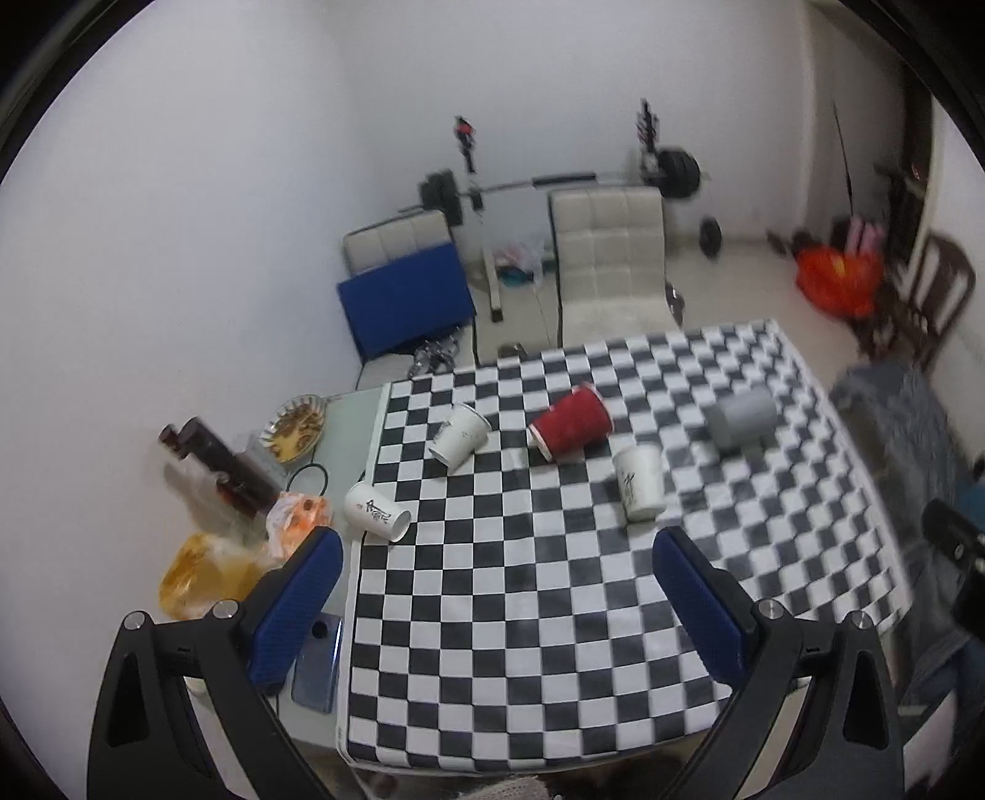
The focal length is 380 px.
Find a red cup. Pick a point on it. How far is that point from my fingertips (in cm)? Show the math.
Where the fingertips would meet: at (494, 515), depth ≈ 13.1 cm
Red cup: at (579, 420), depth ≈ 55.5 cm
Forward = object depth - fingertip depth = 55.5 - 13.1 = 42.4 cm
Right of the fingertips ≈ 12.7 cm
Down from the fingertips ≈ -2.9 cm
Distance = √(forward² + right² + down²) = √(42.4² + 12.7² + (-2.9)²) = 44.4 cm
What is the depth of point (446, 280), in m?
1.282
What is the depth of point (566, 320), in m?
1.290
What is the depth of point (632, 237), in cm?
114.9
